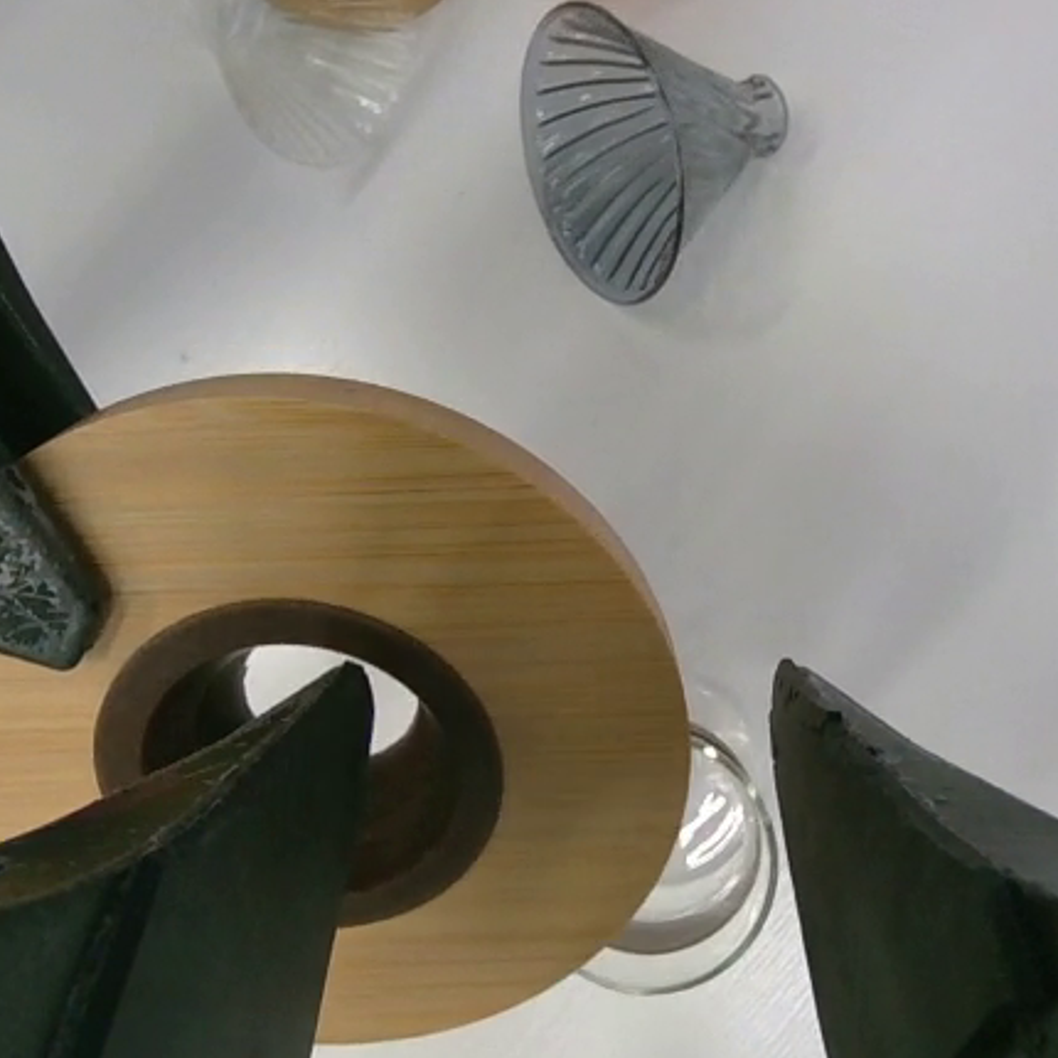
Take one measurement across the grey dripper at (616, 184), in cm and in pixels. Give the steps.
Actual size: about 9.6 cm
Edges: (577, 277), (673, 53)
Apparent size = sqrt((673 - 577)^2 + (277 - 53)^2) = 244 px
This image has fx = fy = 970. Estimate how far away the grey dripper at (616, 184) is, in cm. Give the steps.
Depth = focal length * actual size / apparent size = 970 * 9.6 / 244 = 38.2 cm
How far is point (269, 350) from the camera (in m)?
0.423
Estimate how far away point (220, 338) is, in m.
0.425
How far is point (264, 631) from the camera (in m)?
0.137
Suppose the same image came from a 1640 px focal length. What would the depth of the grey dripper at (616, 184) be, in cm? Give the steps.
Depth = focal length * actual size / apparent size = 1640 * 9.6 / 244 = 64.5 cm
